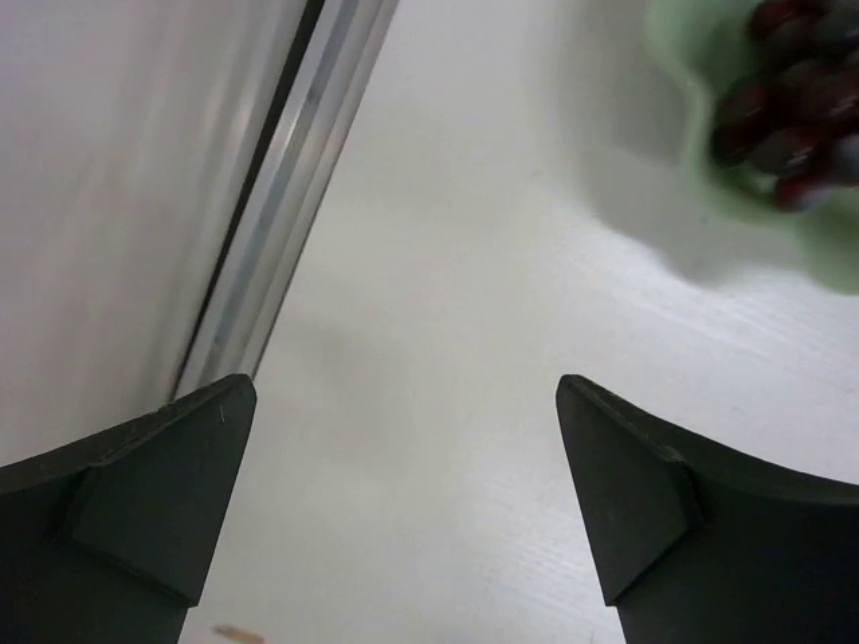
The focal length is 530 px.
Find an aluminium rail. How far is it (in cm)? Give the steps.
Position in the image: (289, 201)
Edges: (254, 186), (316, 210)
Apparent span = √((316 - 254)² + (210 - 186)²) = 66 px
True span ≈ 3.7 cm
Depth = focal length · true span / apparent span = 530 · 3.7 / 66 = 29.7 cm
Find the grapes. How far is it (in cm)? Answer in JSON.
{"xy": [792, 121], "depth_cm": 21.1}
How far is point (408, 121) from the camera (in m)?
0.280
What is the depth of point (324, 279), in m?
0.289
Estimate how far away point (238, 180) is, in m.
0.284
